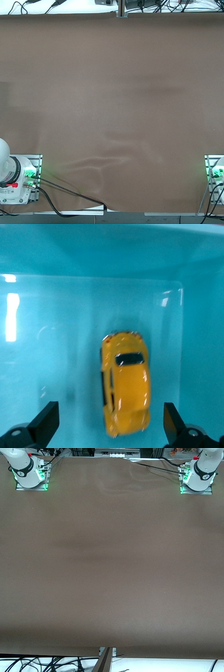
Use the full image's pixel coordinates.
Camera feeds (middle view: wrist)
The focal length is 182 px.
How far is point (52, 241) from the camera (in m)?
0.100
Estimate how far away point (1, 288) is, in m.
0.154
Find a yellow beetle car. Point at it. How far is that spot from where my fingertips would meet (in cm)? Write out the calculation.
Where the fingertips would meet: at (111, 406), depth ~ 16.4 cm
Yellow beetle car: at (126, 383), depth ~ 14.8 cm
Forward = object depth - fingertip depth = 14.8 - 16.4 = -1.6 cm
Right of the fingertips ~ 1.3 cm
Down from the fingertips ~ -2.5 cm
Straight-line distance = sqrt(forward**2 + right**2 + down**2) = sqrt((-1.6)**2 + 1.3**2 + (-2.5)**2) = 3.2 cm
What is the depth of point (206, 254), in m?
0.118
